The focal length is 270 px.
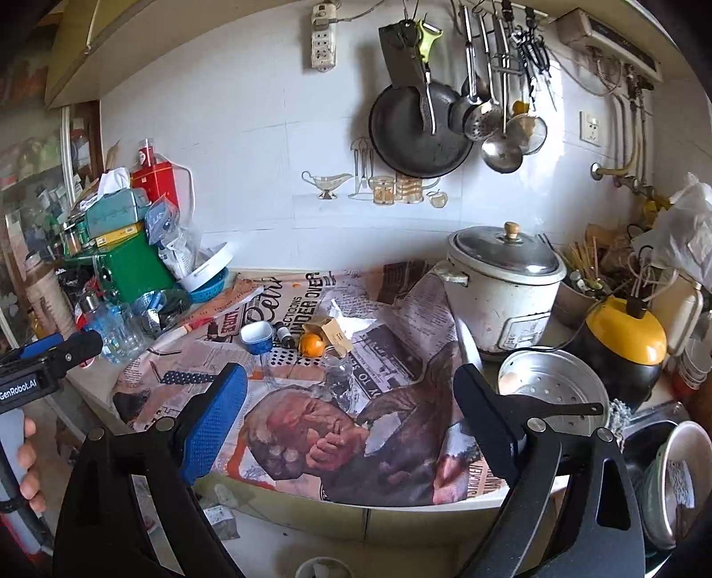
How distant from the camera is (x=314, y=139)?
1.909ft

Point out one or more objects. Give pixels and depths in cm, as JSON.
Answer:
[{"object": "newspaper-covered counter", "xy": [284, 400], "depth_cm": 43.0}, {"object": "crumpled paper scrap", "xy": [358, 324], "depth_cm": 55.3}, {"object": "blue cup", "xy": [257, 336], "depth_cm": 54.5}]

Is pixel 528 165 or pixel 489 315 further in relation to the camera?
pixel 528 165

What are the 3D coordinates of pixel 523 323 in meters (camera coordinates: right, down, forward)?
(0.295, 0.051, 0.393)

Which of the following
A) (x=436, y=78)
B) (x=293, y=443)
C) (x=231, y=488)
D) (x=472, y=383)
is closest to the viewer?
(x=472, y=383)

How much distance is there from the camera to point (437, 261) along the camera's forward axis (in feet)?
2.24

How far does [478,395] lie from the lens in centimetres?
8.4

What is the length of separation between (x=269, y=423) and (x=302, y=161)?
58.0 centimetres

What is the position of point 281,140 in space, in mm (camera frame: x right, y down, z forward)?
(-166, -381, 593)

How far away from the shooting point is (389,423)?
1.256 feet

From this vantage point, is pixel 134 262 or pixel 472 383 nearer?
pixel 472 383

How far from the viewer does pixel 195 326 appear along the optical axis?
1.946 ft

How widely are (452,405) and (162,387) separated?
53.6 centimetres

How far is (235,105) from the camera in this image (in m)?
0.55

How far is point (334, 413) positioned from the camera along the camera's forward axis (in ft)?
1.33

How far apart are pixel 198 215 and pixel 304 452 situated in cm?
73.0

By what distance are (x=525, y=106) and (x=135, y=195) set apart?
3.169 feet

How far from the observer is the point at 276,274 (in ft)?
2.54
